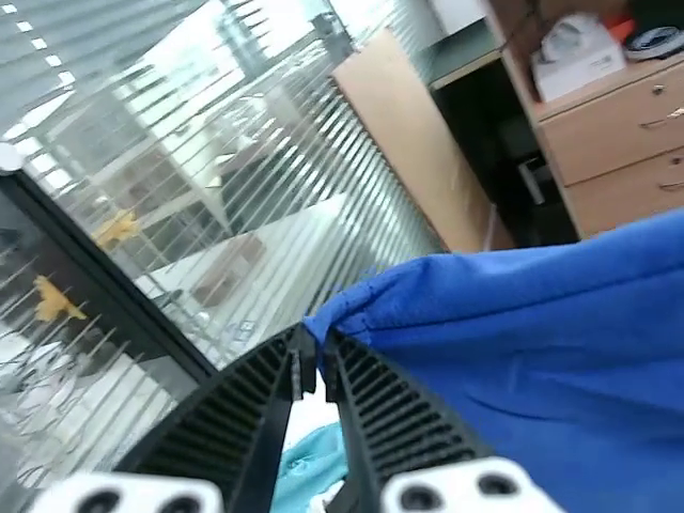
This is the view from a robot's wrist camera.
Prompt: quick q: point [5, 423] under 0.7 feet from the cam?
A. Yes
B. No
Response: B.

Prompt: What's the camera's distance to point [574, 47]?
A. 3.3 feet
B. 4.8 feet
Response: B.

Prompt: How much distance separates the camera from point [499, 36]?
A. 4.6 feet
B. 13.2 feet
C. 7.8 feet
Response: A.

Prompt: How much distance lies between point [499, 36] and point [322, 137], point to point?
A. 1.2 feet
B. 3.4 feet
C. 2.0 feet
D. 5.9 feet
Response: C.

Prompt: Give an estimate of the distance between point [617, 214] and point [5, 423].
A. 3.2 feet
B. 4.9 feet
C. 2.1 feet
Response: B.

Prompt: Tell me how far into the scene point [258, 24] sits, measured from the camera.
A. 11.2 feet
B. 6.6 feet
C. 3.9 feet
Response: C.

